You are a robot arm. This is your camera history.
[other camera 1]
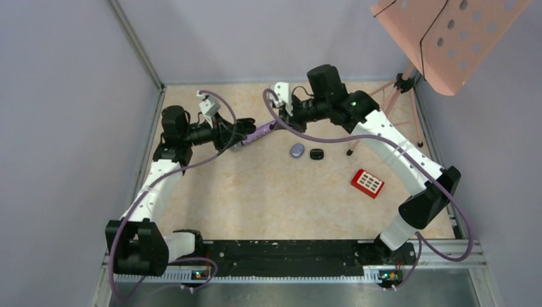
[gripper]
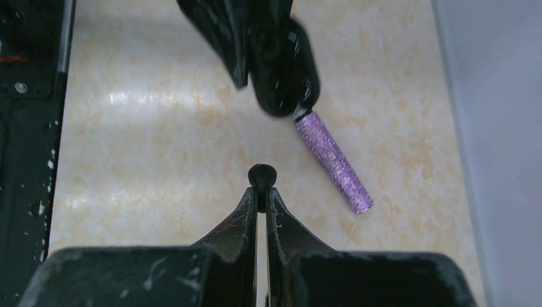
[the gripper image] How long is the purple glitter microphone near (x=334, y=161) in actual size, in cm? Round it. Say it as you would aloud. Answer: eighteen centimetres
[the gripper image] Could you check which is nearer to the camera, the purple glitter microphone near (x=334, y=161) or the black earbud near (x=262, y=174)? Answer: the black earbud
